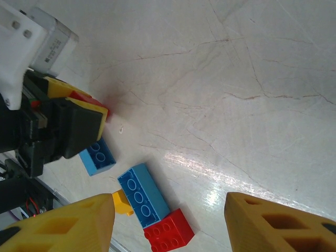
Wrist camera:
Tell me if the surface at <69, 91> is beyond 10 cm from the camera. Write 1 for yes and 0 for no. 1
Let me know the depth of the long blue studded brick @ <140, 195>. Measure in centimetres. ~23.4 cm.
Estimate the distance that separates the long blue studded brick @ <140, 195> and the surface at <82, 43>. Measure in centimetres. ~21.9 cm.
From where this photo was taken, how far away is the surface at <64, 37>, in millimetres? ~167 mm.
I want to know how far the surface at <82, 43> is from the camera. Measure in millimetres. ~285 mm.
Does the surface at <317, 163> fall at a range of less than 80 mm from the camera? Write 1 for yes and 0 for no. 0
